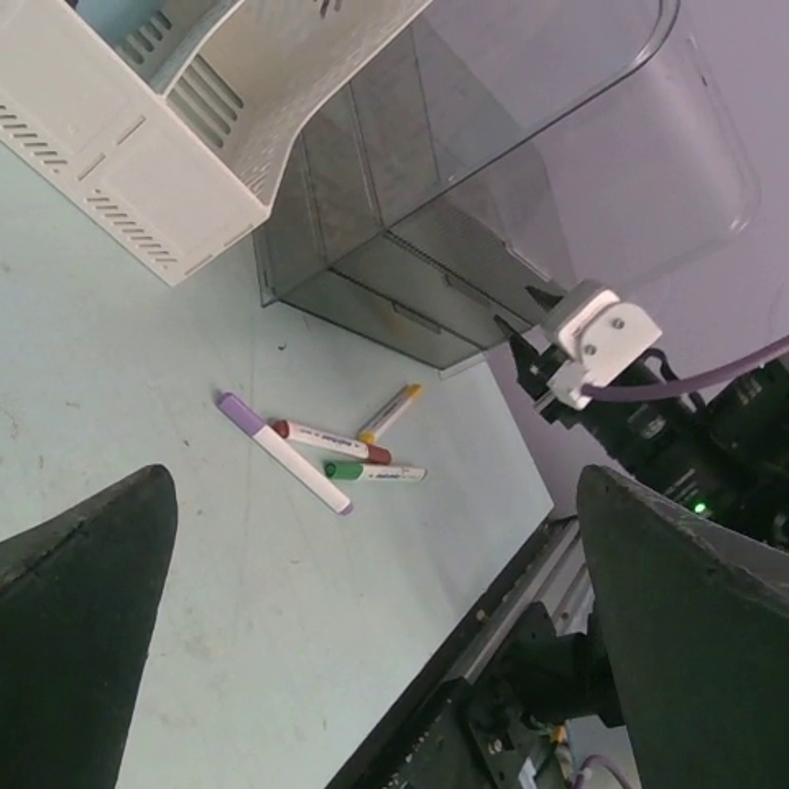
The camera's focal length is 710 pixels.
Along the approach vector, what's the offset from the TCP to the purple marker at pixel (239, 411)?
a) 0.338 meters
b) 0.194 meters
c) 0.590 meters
b
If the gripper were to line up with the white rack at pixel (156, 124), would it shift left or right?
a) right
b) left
b
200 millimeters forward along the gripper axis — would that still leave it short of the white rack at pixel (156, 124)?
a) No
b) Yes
b
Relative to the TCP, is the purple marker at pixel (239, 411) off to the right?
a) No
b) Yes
a
